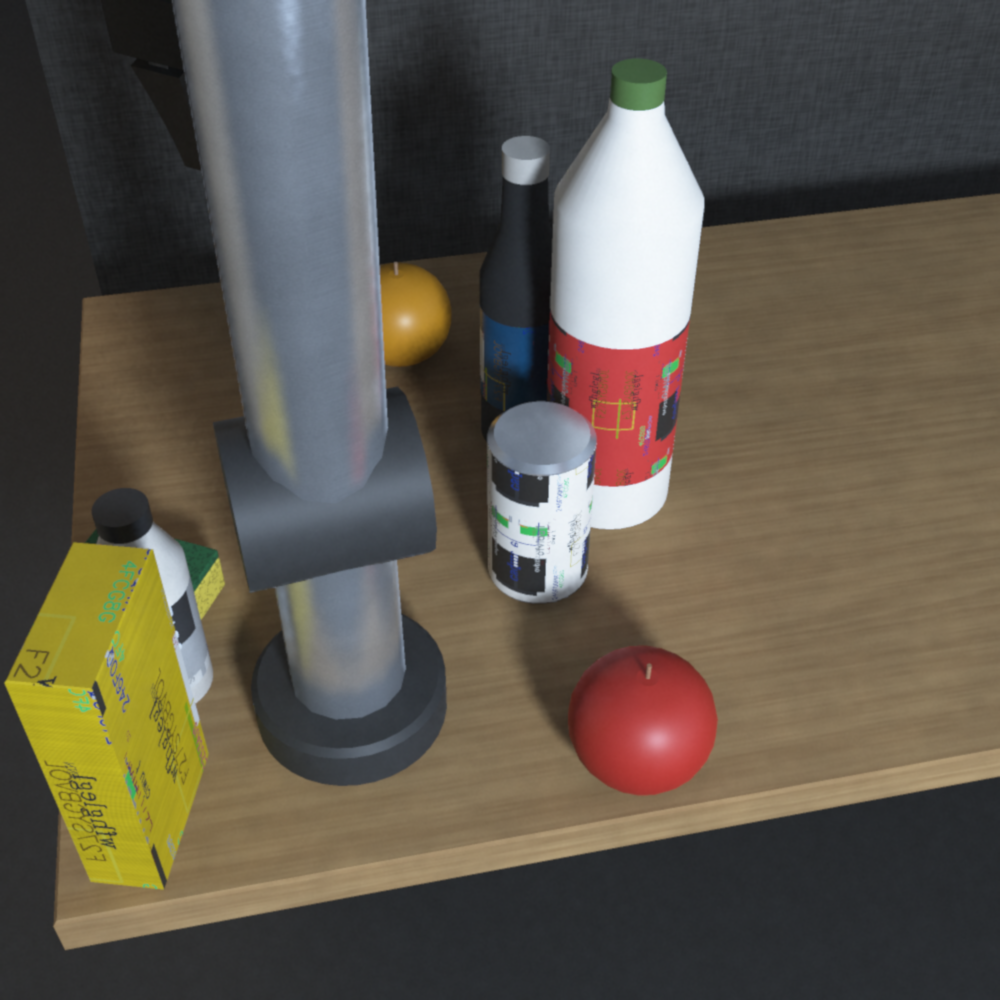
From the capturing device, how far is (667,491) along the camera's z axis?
2.977 ft

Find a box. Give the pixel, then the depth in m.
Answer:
(112, 713), 0.592 m

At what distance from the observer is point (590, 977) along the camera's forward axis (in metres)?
1.36

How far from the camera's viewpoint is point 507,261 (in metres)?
0.83

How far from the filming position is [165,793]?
67.7 cm

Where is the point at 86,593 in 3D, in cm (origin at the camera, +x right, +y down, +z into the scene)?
(-19.6, 4.4, 60.7)

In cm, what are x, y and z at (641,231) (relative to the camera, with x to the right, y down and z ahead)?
(8.0, -15.1, 72.1)

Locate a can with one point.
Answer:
(540,500)

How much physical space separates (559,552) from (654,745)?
0.16 meters

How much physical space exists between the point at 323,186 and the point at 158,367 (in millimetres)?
575

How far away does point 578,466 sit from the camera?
756mm

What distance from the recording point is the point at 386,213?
1276 mm

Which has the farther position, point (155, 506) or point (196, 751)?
point (155, 506)

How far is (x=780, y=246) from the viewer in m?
1.14

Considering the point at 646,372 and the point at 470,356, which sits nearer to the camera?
the point at 646,372

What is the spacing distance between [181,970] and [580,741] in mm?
854

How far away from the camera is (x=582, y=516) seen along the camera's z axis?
0.79 meters

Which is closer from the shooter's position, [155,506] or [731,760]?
[731,760]

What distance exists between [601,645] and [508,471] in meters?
0.13
